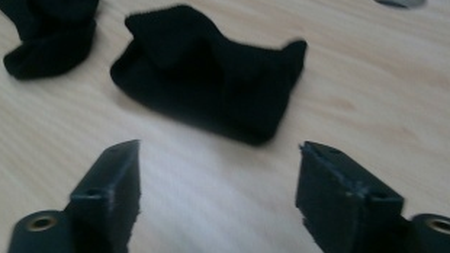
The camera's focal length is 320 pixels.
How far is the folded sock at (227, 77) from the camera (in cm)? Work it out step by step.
Physical size ≈ 10.9 cm
Edges: (127, 48), (289, 96)
Size in pixels = √((289 - 127)² + (96 - 48)²) = 169 px
Distance = focal length × physical size / size in pixels = 320 × 10.9 / 169 = 20.6 cm
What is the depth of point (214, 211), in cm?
16.3
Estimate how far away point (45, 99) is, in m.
0.217
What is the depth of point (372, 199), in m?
0.068
